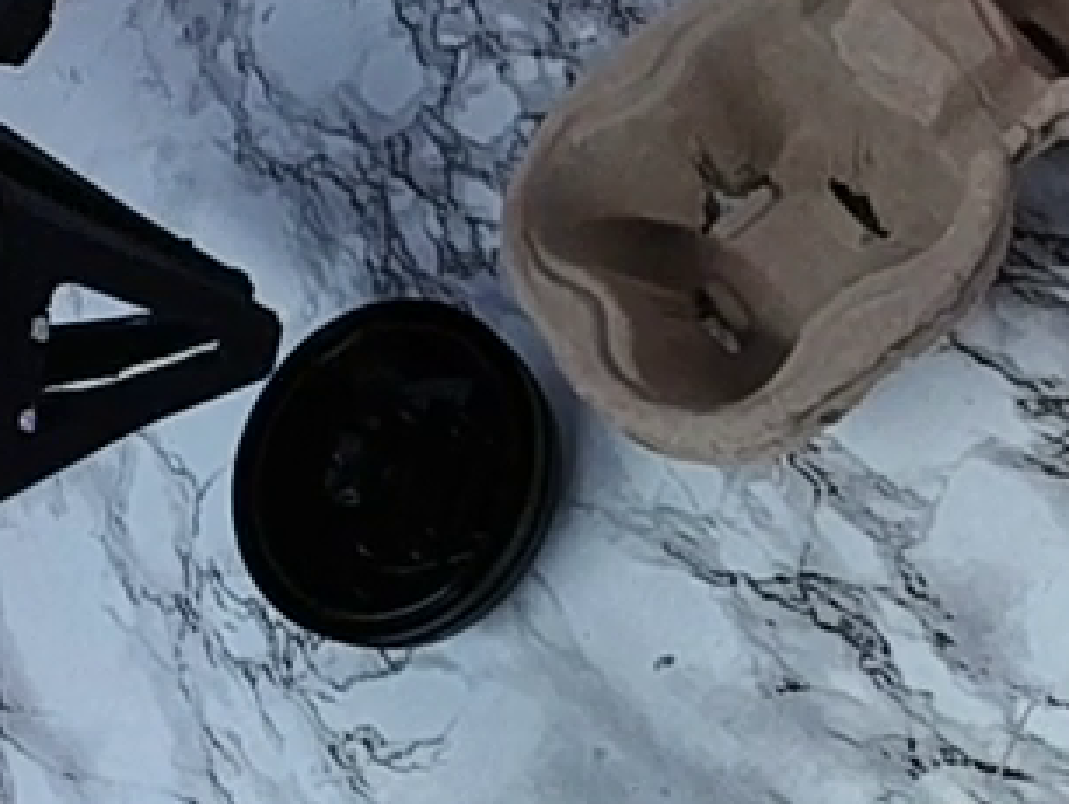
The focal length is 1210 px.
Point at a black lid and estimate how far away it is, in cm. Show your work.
Pixel: (396, 480)
Opposite edges: (319, 630), (474, 321)
Size in pixels = √((474 - 319)² + (630 - 321)²) = 346 px
Actual size ≈ 8.9 cm
Distance from the camera = focal length · actual size / size in pixels = 1210 · 8.9 / 346 = 31.1 cm
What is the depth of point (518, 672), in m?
0.29
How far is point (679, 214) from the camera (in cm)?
30.6
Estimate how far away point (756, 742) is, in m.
0.26
